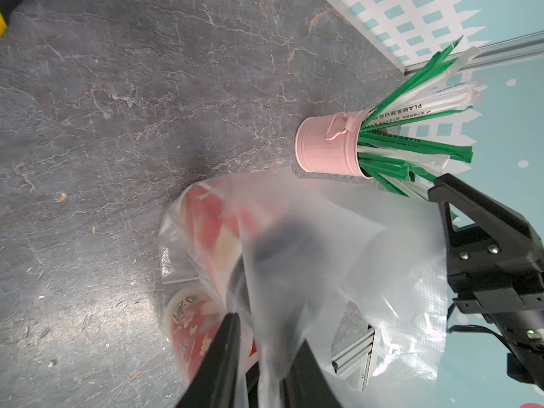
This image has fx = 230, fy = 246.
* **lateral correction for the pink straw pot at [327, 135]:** right
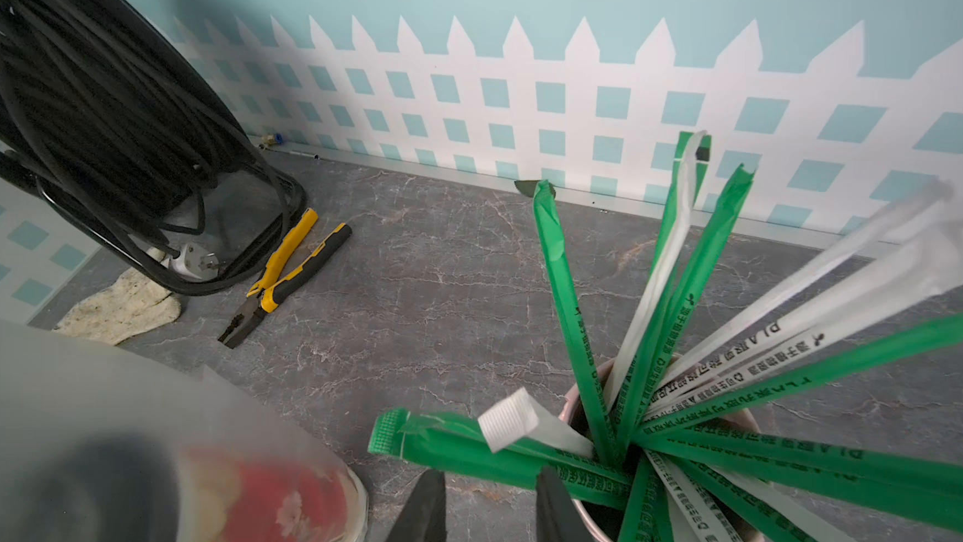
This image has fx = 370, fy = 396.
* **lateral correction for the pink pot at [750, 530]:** right
